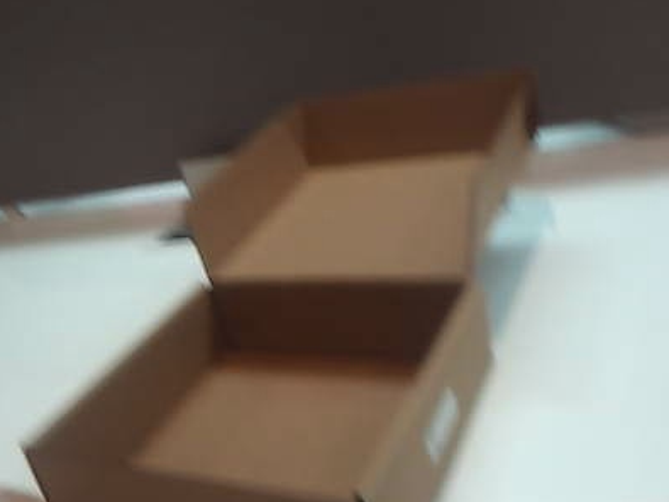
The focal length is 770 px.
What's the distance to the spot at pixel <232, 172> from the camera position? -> 59 cm
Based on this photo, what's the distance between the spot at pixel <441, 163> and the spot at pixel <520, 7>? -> 20 cm
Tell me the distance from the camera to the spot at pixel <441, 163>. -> 62 cm
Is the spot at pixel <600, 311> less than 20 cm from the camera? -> No
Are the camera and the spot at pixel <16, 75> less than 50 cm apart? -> No
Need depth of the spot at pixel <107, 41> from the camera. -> 88 cm
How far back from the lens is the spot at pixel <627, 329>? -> 49 cm
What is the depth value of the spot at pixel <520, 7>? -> 73 cm
